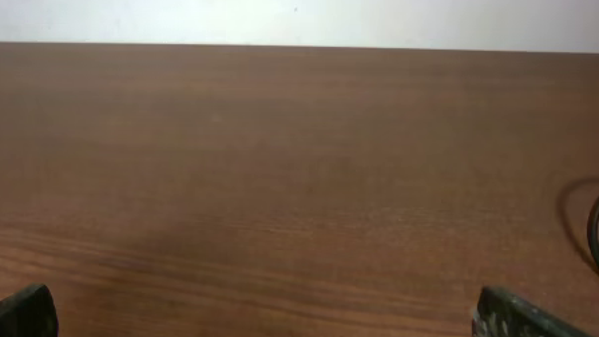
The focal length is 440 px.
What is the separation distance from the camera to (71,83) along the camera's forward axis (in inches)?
21.04

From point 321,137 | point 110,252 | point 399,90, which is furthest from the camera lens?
point 399,90

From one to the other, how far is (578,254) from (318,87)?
302mm

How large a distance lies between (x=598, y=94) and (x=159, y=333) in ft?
1.64

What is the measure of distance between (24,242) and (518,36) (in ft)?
1.96

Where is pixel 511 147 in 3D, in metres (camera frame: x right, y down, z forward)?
(0.193, -0.020, 0.411)

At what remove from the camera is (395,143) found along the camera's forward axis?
0.42 metres

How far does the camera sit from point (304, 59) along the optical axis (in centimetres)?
57.4

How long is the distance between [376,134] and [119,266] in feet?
0.86

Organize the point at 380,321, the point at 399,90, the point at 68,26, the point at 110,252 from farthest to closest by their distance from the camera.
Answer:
the point at 68,26 > the point at 399,90 > the point at 110,252 > the point at 380,321

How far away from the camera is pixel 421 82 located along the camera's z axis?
51.8 centimetres

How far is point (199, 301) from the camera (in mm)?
281

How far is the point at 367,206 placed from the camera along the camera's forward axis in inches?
13.83

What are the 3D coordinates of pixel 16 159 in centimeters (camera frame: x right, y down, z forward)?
(-27.9, -0.8, 40.5)

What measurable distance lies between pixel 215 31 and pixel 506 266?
18.92 inches

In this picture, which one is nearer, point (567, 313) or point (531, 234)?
point (567, 313)

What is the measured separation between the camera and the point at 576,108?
46.5cm

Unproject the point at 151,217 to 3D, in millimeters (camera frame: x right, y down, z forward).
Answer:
(-119, 39, 342)

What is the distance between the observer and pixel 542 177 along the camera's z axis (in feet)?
1.24

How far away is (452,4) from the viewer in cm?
55.4

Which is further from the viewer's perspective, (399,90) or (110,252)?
(399,90)

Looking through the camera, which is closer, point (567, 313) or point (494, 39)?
point (567, 313)

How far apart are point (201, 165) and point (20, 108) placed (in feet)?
0.87
